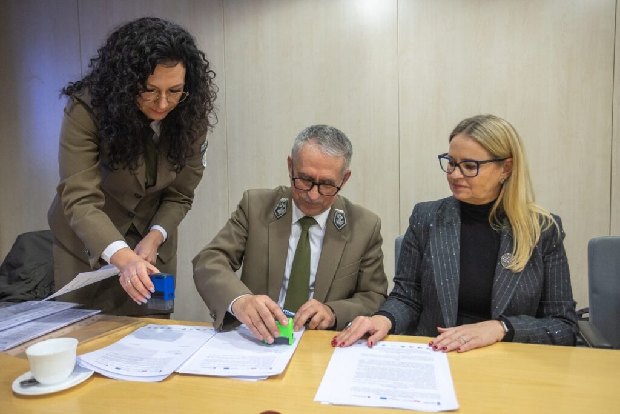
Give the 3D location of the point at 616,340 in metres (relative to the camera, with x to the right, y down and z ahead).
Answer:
(1.35, 0.59, 2.09)

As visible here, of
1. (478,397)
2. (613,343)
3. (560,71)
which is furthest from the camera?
(560,71)

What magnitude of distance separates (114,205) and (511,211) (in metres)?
1.53

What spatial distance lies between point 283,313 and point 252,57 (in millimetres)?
2713

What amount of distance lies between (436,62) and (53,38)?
3.15 meters

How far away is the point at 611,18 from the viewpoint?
3.11 metres

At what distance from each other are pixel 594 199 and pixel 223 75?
2857 mm

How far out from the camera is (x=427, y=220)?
189 cm

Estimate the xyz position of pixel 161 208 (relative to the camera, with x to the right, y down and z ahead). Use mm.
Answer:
(-623, 8, 1995)

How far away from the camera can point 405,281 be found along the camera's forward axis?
1861 millimetres

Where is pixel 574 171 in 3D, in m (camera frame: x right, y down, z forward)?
(1.82, -0.24, 3.26)

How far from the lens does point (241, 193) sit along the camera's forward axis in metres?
3.80

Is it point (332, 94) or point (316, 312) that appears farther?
point (332, 94)

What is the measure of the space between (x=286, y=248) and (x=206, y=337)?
0.54m

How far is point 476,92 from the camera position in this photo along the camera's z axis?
3.34 meters

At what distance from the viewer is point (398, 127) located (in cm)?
347

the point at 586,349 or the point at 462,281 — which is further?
the point at 462,281

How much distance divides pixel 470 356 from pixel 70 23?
4098 millimetres

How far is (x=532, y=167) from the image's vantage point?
3326 millimetres

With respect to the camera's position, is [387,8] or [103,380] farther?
[387,8]

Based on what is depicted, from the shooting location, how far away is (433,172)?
345 centimetres

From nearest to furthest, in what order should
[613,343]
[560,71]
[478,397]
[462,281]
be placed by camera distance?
[478,397] → [462,281] → [613,343] → [560,71]

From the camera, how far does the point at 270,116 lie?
369cm
